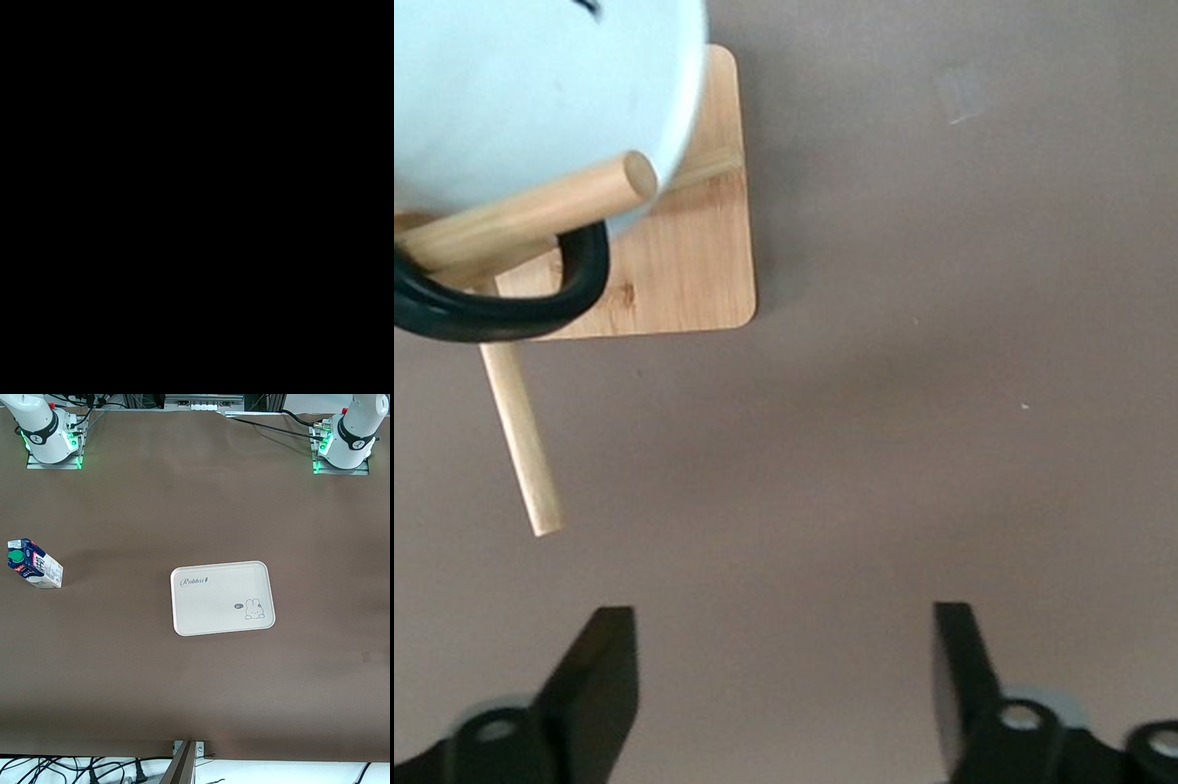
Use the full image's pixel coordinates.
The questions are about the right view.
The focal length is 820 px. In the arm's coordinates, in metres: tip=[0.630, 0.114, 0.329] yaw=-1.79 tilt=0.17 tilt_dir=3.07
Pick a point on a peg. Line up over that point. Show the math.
Peg: at (516, 225)
Where the gripper would land: (804, 299)
Error right in the image ≈ -0.048 m
Error up in the image ≈ 0.085 m
Image right, in the arm's axes = (cos(yaw), sin(yaw)) = (cos(-1.79), sin(-1.79)) = (-0.217, -0.976)
Image up, in the arm's axes = (-sin(yaw), cos(yaw)) = (0.976, -0.217)
Move = error right * image right + error up * image up = -0.048 * (-0.217, -0.976) + 0.085 * (0.976, -0.217) = (0.093, 0.028) m
Target = tip + move = (0.630, 0.114) + (0.093, 0.028) = (0.723, 0.142) m
Length of the move = sqrt(0.093^2 + 0.028^2) = 0.097 m
Lined up before moving (within 0.02 m)? 0.097 >= 0.02, so no
